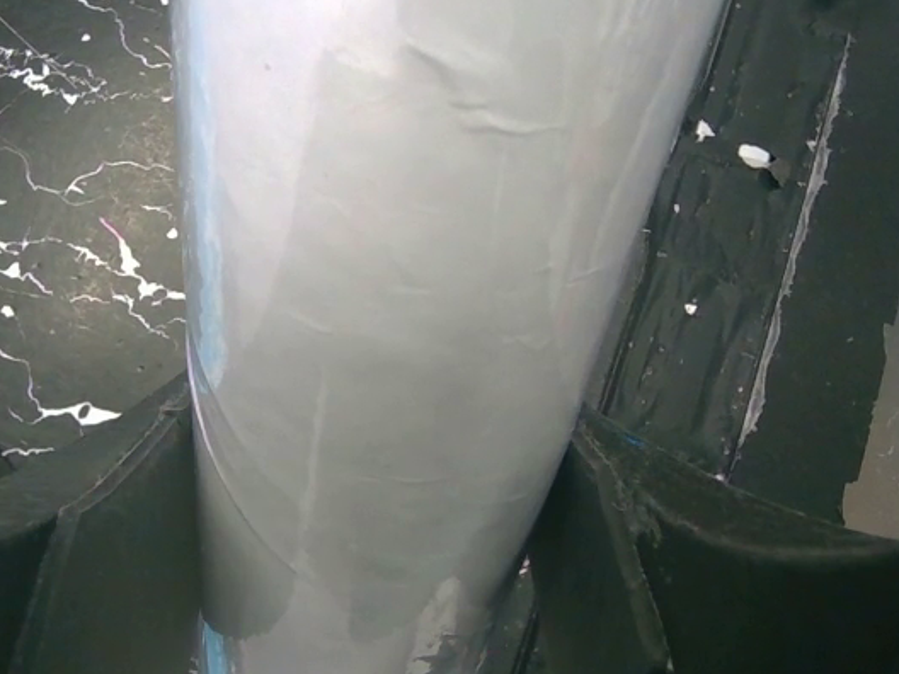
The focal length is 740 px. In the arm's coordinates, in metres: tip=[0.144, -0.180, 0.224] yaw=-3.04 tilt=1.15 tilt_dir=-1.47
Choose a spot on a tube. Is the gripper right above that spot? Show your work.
Tube: pixel (443, 26)
Spot straight below the gripper: (367, 377)
Error right in the image ≈ 0.010 m
Error up in the image ≈ 0.015 m
Image right, in the arm's axes = (cos(yaw), sin(yaw)) = (cos(-3.04), sin(-3.04)) = (-0.995, -0.101)
Image up, in the arm's axes = (-sin(yaw), cos(yaw)) = (0.101, -0.995)
Move = error right × image right + error up × image up = 0.010 × (-0.995, -0.101) + 0.015 × (0.101, -0.995) = (-0.008, -0.016) m
Target = tip + move = (0.144, -0.180) + (-0.008, -0.016) = (0.136, -0.196) m
Distance to move = √((-0.008)² + (-0.016)²) = 0.018 m
Lined up (within 0.02 m)? 0.018 < 0.02, so yes
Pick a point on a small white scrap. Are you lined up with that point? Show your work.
Small white scrap: pixel (755, 155)
Spot straight below the gripper: (367, 377)
Error right in the image ≈ 0.197 m
Error up in the image ≈ 0.148 m
Image right, in the arm's axes = (cos(yaw), sin(yaw)) = (cos(-3.04), sin(-3.04)) = (-0.995, -0.101)
Image up, in the arm's axes = (-sin(yaw), cos(yaw)) = (0.101, -0.995)
Move = error right × image right + error up × image up = 0.197 × (-0.995, -0.101) + 0.148 × (0.101, -0.995) = (-0.181, -0.167) m
Target = tip + move = (0.144, -0.180) + (-0.181, -0.167) = (-0.037, -0.347) m
Distance to move = √((-0.181)² + (-0.167)²) = 0.246 m
Lined up (within 0.02 m)? 0.246 ≥ 0.02, so no
